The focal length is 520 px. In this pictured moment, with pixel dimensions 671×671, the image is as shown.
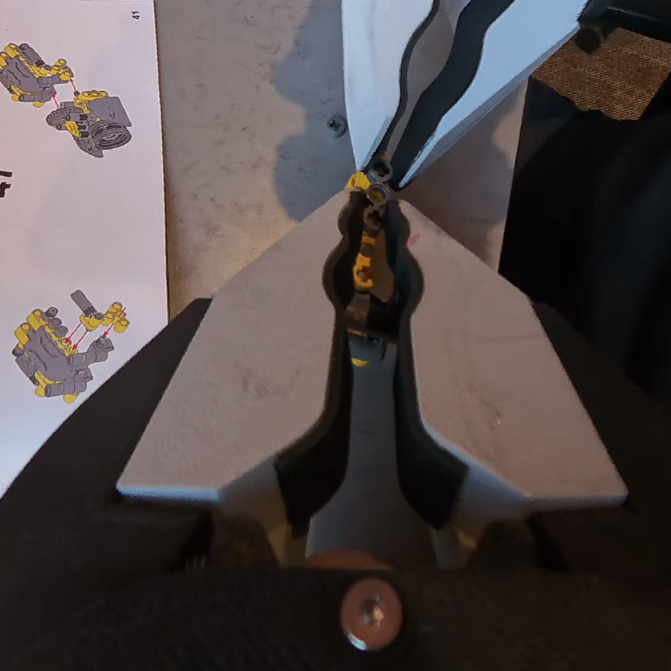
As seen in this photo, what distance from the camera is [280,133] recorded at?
0.194 m

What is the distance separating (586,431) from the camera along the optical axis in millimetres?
72

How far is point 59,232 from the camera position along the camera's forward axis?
169 mm

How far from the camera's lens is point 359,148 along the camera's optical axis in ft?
0.462

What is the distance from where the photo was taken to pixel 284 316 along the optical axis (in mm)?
93

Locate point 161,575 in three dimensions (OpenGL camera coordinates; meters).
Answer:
(-0.018, -0.025, -0.063)

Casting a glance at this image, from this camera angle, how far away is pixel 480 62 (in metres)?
0.118

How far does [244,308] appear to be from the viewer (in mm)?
96

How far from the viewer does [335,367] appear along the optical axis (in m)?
0.084

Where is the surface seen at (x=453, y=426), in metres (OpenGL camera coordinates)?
(0.017, -0.012, -0.074)

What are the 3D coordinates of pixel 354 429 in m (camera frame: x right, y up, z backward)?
(0.007, -0.029, -0.177)

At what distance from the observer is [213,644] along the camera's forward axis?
0.054m
